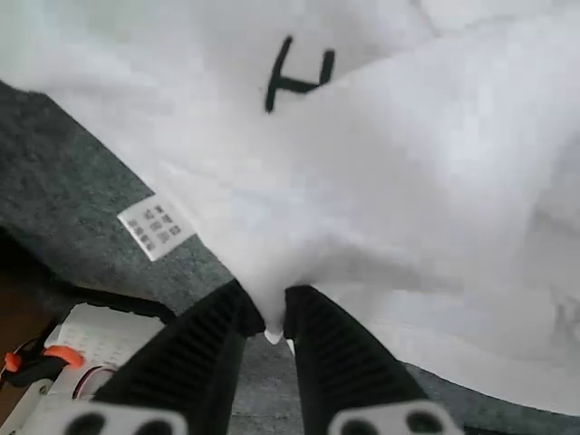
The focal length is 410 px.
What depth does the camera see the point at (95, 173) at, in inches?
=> 6.7 inches
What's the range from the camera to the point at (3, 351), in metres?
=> 0.255 metres
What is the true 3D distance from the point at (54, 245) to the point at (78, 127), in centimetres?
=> 8.6 centimetres
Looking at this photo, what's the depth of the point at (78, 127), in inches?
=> 6.1 inches
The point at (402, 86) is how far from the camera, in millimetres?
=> 121 millimetres
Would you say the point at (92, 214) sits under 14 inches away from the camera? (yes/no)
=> yes
